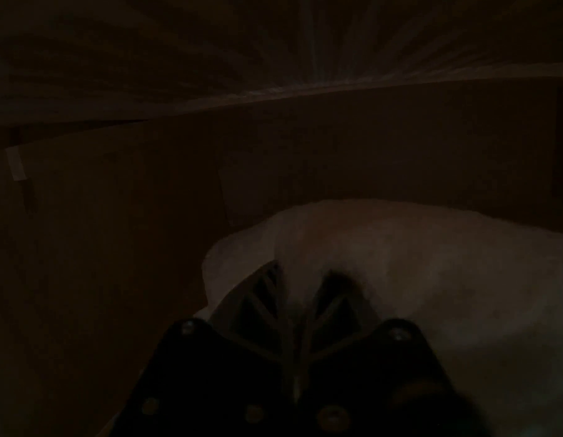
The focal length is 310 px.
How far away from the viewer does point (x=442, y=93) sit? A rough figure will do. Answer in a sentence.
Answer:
Point (x=442, y=93) sits about 26 cm away.
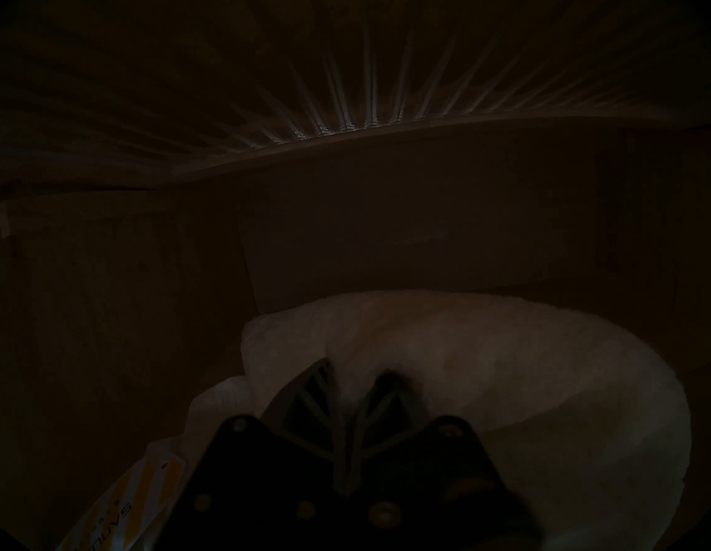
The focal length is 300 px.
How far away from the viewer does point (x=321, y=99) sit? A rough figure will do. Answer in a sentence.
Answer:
Point (x=321, y=99) sits about 11 cm away.
